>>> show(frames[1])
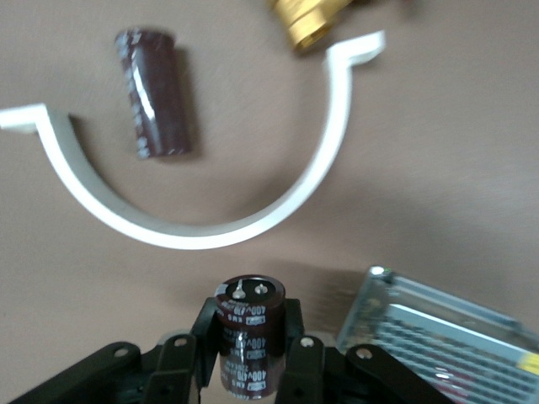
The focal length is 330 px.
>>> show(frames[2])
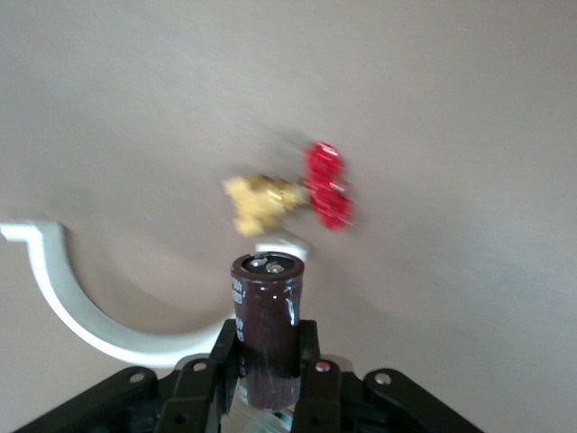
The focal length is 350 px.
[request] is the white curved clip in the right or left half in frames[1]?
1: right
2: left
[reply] 2: left
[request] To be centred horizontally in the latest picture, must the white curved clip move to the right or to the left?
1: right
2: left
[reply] 1: right
